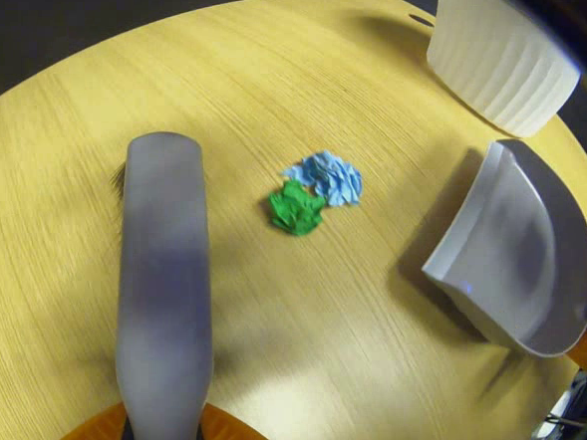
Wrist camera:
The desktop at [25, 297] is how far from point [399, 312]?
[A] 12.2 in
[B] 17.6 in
[A]
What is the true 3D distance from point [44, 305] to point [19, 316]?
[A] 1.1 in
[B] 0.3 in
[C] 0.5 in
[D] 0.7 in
[A]
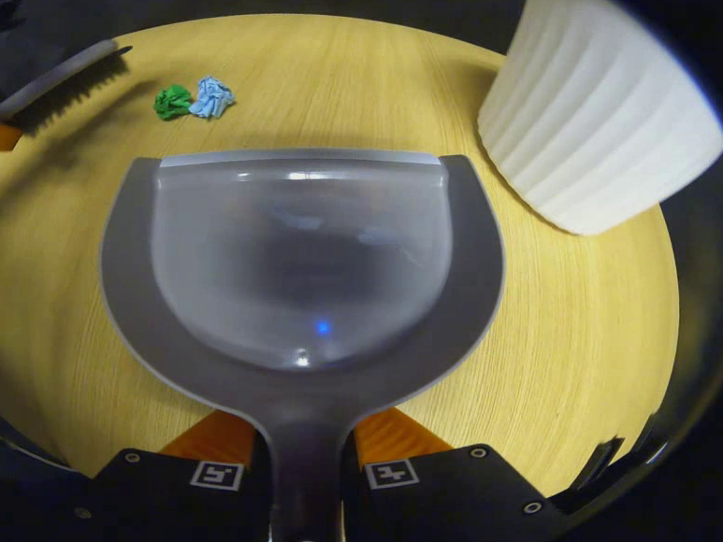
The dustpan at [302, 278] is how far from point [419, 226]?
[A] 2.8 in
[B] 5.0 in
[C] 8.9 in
[A]
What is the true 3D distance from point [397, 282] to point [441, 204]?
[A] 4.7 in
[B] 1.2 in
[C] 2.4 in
[C]
